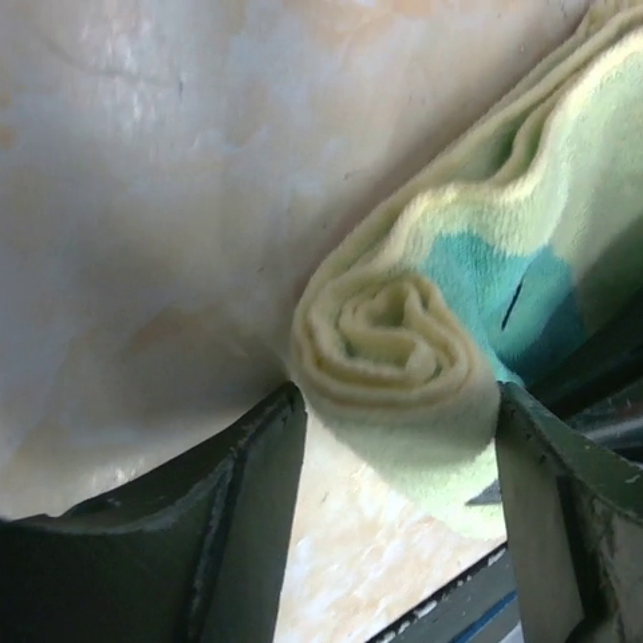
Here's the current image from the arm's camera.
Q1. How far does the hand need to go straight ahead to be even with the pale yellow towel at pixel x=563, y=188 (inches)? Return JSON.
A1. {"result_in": 2.1}

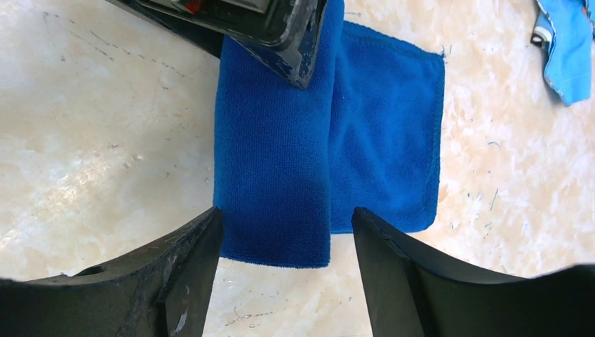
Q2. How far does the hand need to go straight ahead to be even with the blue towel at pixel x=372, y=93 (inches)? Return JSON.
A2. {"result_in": 3.8}

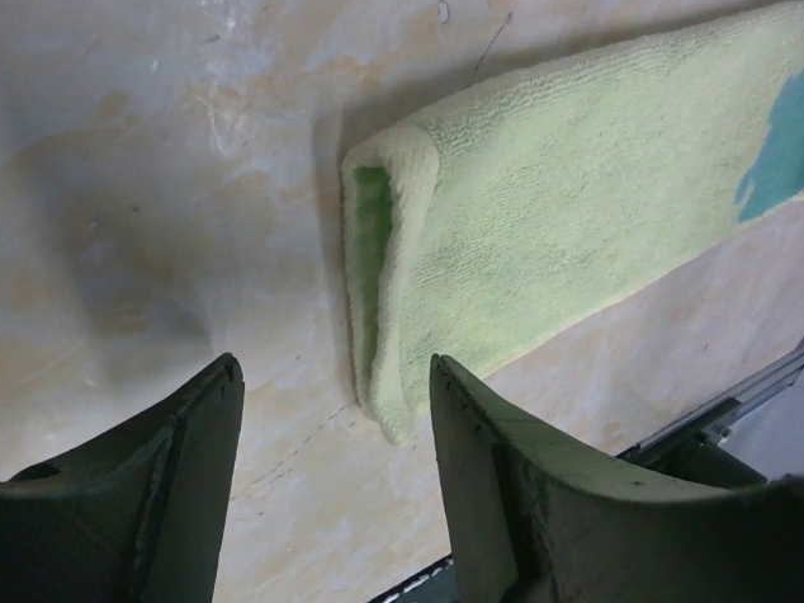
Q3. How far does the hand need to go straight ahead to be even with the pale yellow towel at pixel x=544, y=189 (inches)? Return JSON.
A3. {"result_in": 2.7}

